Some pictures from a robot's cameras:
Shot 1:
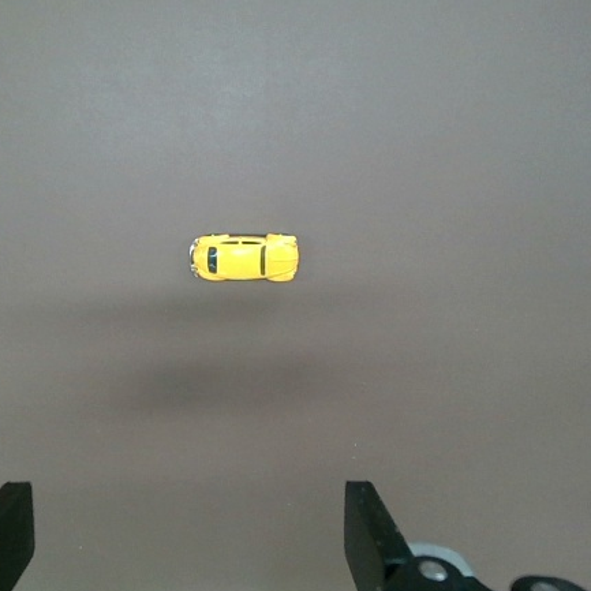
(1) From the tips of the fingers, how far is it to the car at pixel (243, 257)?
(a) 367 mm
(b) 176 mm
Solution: a
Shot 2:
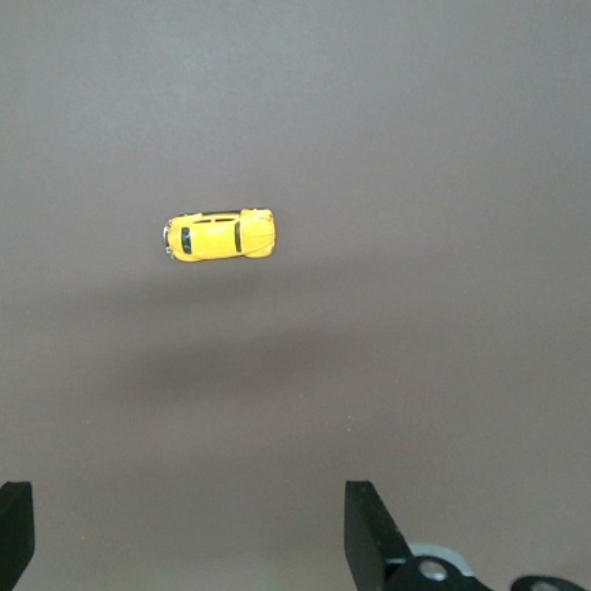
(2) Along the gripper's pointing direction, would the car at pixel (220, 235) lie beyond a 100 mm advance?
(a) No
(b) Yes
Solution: b
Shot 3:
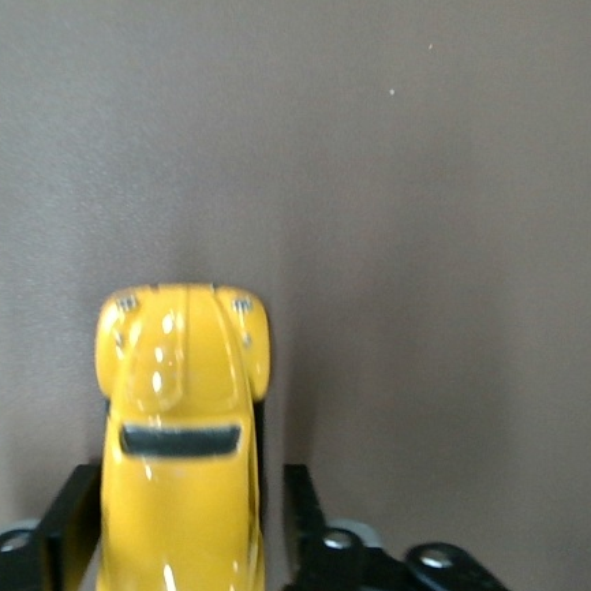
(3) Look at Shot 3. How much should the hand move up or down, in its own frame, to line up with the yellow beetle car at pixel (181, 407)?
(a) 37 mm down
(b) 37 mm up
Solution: b
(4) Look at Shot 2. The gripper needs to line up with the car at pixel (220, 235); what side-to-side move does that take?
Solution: 6 mm to the right.
